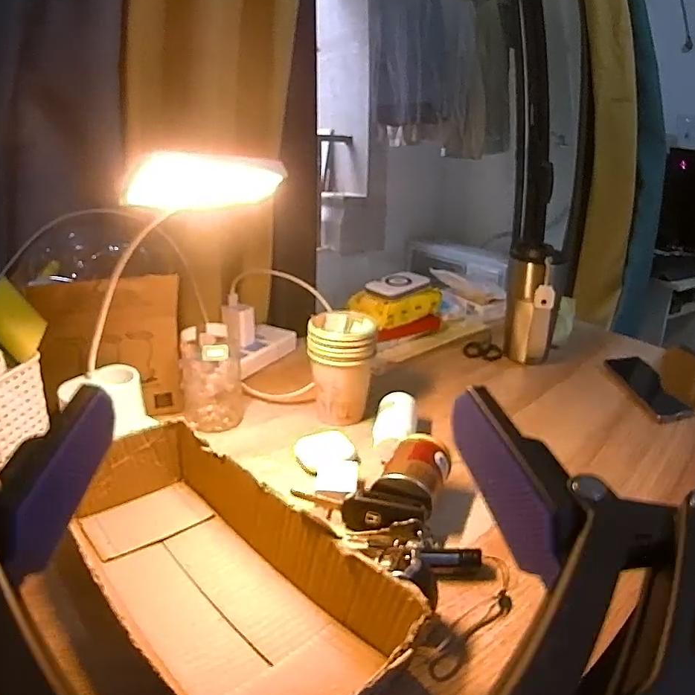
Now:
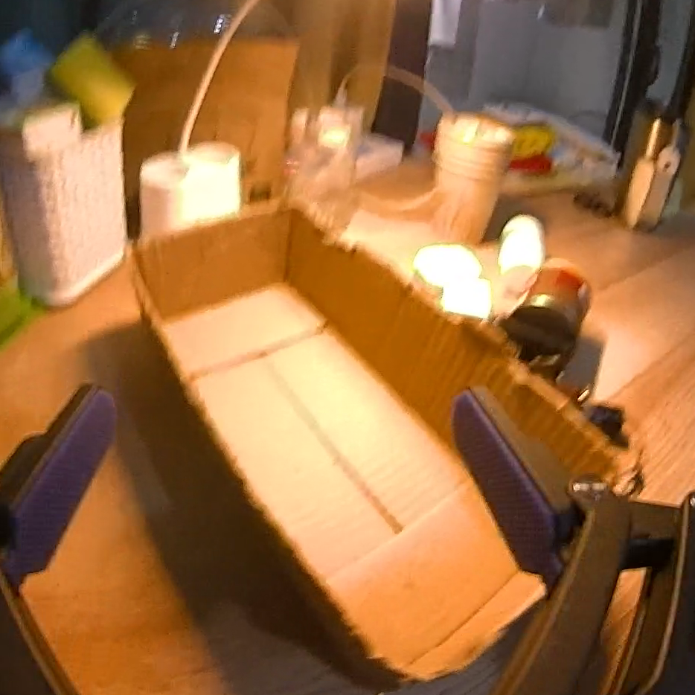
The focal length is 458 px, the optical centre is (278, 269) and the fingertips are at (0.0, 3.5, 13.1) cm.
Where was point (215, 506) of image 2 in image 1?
[123, 652]
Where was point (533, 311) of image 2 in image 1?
[390, 482]
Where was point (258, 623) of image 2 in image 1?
out of view
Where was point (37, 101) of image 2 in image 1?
out of view
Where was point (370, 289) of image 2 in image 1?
[239, 487]
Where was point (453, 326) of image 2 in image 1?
[296, 514]
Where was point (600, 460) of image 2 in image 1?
[415, 608]
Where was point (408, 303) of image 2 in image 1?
[264, 498]
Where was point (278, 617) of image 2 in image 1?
out of view
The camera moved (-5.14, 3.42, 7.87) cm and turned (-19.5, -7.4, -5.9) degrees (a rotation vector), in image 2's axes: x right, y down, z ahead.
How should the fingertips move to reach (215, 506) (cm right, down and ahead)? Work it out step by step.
In image 1: (123, 652)
Lens distortion: too large to triangulate
Estimated depth: about 19.6 cm
Right of the camera: about -3.0 cm
Down from the camera: about 11.3 cm
From the fingertips = (right, down, depth) - fingertips = (-3.0, 11.3, 19.6) - (0.0, 3.5, 13.1) = (-3.0, 7.8, 6.5) cm
Between the fingers? no
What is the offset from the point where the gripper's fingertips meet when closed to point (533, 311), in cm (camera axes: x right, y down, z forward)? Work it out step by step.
In image 1: (390, 482)
Lens distortion: too large to triangulate
Estimated depth: about 26.1 cm
Right of the camera: about 16.4 cm
Down from the camera: about 2.7 cm
From the fingertips = (right, down, depth) - fingertips = (16.4, 2.7, 26.1) - (0.0, 3.5, 13.1) = (16.4, -0.8, 13.0) cm
Between the fingers? no
